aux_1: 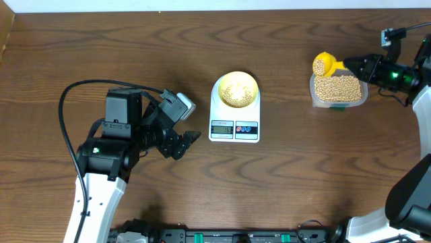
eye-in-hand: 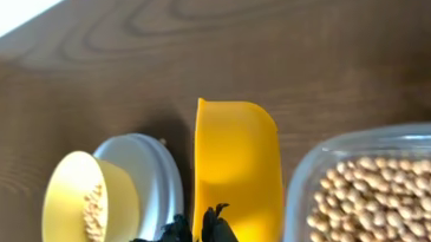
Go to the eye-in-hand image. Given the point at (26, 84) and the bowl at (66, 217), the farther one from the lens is the point at (26, 84).
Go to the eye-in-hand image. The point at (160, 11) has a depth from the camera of 18.5 inches.
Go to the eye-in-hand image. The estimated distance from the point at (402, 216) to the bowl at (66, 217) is 12.7 inches.
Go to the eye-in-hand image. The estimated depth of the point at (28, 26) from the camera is 30.4 inches.
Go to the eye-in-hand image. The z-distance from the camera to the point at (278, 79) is 13.2 inches.
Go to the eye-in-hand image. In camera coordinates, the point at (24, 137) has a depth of 26.4 inches.
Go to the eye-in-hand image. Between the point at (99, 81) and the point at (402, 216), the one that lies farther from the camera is the point at (99, 81).
